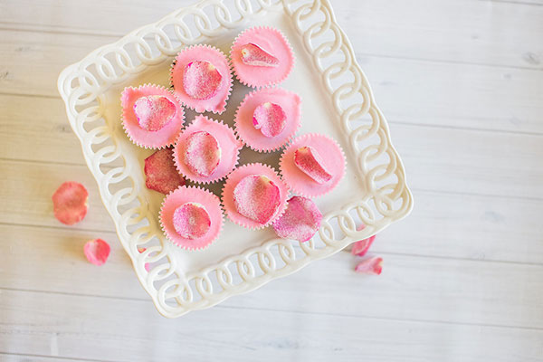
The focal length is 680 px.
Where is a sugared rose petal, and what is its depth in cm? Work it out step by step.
Location: (299, 220)
Edge pixels: (279, 236), (315, 204)
Size in the image = sqrt((315 - 279)^2 + (236 - 204)^2) = 48 px
Real size ≈ 3.8 cm
Distance = focal length * real size / size in the image = 680 * 3.8 / 48 = 53.8 cm
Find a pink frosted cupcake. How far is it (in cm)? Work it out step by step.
Location: (254, 195)
Edge pixels: (224, 208), (284, 184)
Size in the image = sqrt((284 - 224)^2 + (208 - 184)^2) = 65 px
Real size ≈ 5.0 cm
Distance = focal length * real size / size in the image = 680 * 5.0 / 65 = 52.3 cm
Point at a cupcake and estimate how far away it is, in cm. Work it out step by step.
Location: (202, 79)
Edge pixels: (188, 47), (216, 112)
Size in the image = sqrt((216 - 188)^2 + (112 - 47)^2) = 71 px
Real size ≈ 5.5 cm
Distance = focal length * real size / size in the image = 680 * 5.5 / 71 = 52.7 cm
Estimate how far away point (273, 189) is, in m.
0.519
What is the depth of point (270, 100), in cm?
52.7
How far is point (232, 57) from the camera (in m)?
0.533
